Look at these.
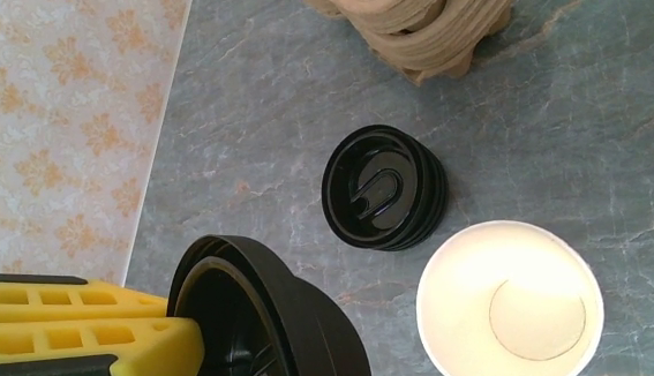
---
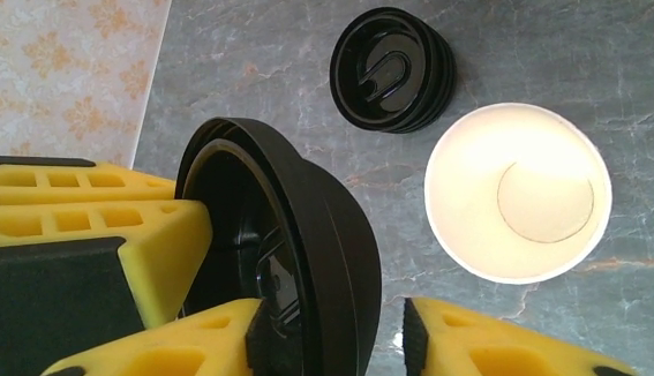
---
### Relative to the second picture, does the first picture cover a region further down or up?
Up

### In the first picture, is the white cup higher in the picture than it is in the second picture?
No

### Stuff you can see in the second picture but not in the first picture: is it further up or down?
Down

